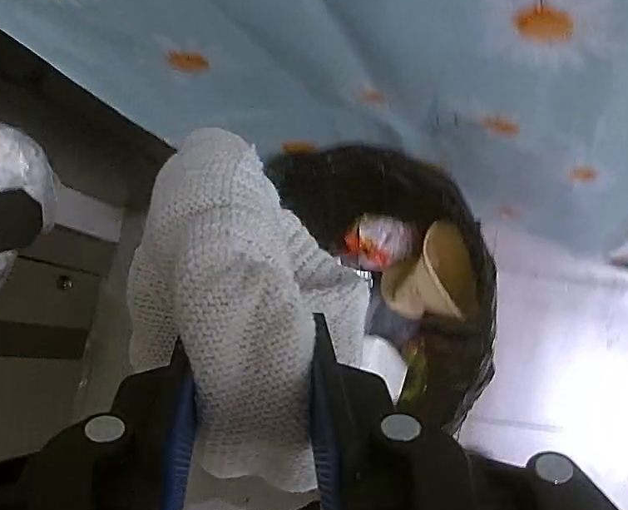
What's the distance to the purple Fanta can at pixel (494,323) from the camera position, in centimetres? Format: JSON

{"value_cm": null}

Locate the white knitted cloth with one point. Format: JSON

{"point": [229, 256]}

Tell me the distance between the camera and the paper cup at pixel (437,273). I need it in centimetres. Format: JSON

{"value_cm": 39}

